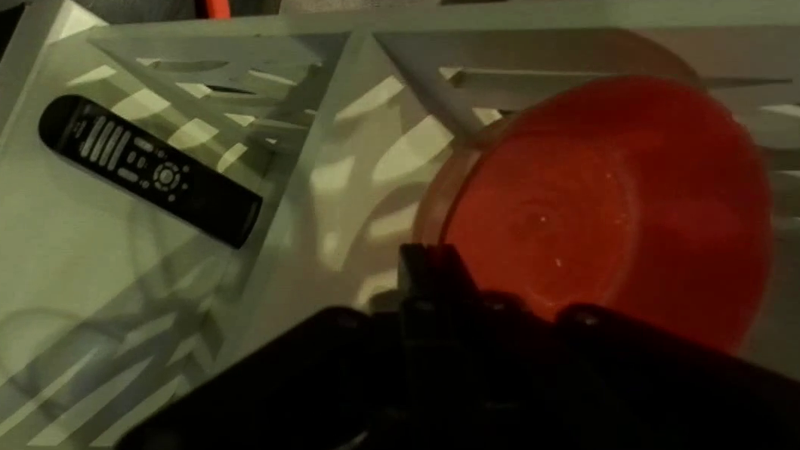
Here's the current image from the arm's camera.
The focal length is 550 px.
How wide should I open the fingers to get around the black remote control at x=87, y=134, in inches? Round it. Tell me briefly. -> The physical width of the black remote control at x=87, y=134 comes out to 2 in.
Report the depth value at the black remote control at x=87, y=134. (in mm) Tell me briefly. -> Along the camera's viewing axis, the black remote control at x=87, y=134 is 443 mm out.
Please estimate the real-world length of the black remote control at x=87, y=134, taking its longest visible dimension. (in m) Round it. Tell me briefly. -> The longest measurement of the black remote control at x=87, y=134 is around 0.23 m.
